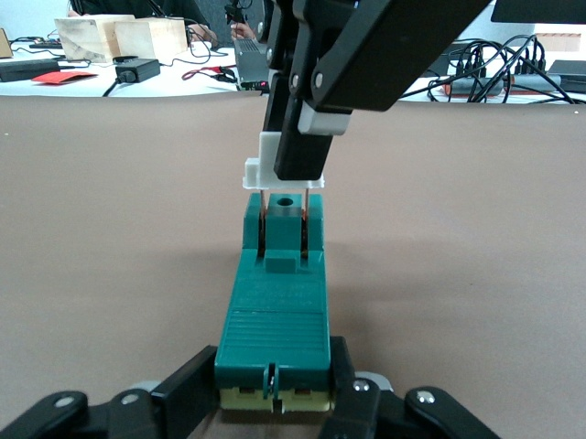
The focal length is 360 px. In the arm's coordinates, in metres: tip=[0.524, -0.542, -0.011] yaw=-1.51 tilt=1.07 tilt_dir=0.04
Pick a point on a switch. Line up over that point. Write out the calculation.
Switch: at (275, 321)
Spot straight below the gripper: (273, 357)
Error right in the picture: about 0.002 m
Error up in the picture: about -0.007 m (measured parallel to the ground, though from here the point appears above the landing spot)
Picture right, in the arm's axes = (cos(yaw), sin(yaw)) = (cos(-1.51), sin(-1.51)) = (0.061, -0.998)
Picture up, in the arm's axes = (-sin(yaw), cos(yaw)) = (0.998, 0.061)
Move = error right * picture right + error up * picture up = 0.002 * (0.061, -0.998) + (-0.007) * (0.998, 0.061) = (-0.007, -0.002) m
Goal = tip + move = (0.524, -0.542) + (-0.007, -0.002) = (0.517, -0.544) m
Length of the move = sqrt((-0.007)^2 + (-0.002)^2) = 0.007 m
Lined up already (within 0.02 m)? 0.007 < 0.02, so yes
